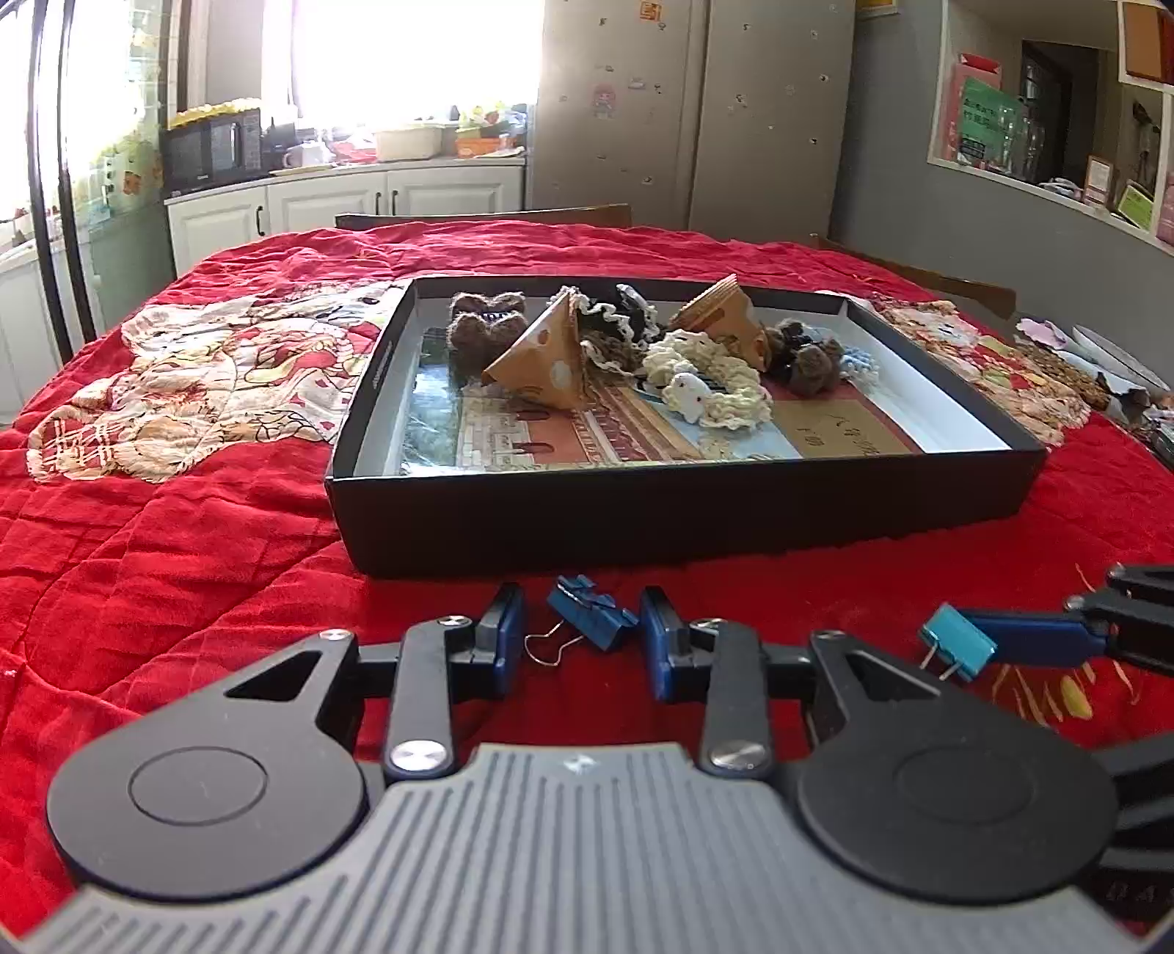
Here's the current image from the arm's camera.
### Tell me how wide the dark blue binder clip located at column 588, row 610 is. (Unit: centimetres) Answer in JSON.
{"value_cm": 1.4}

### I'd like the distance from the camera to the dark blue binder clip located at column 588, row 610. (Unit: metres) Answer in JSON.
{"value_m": 0.157}

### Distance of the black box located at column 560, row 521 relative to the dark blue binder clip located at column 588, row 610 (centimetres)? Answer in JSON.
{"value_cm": 3.0}

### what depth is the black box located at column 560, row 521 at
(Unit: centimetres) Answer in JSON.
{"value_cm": 17.0}

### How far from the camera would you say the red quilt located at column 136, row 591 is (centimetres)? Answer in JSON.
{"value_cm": 15.1}

